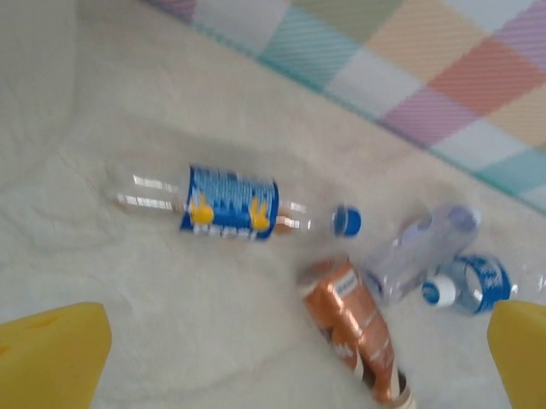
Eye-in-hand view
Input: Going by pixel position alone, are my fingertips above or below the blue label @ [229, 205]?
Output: Below
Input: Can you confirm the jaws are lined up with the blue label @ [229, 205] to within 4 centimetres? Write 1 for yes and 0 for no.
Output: 0
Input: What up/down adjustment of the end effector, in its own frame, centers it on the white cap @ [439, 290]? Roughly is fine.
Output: Down by 20 centimetres
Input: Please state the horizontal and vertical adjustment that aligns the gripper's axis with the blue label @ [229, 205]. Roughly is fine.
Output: Left by 5 centimetres, down by 8 centimetres
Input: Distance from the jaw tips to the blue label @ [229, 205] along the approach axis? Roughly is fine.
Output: ~20 centimetres
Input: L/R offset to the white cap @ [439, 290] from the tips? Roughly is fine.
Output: Right by 15 centimetres
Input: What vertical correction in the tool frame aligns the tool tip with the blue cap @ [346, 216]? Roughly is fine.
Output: Down by 12 centimetres
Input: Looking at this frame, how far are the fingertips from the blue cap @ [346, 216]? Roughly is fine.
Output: ~28 centimetres
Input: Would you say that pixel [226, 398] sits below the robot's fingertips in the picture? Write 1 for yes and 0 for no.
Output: 1
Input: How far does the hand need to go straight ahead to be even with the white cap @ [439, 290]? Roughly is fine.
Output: ~23 centimetres
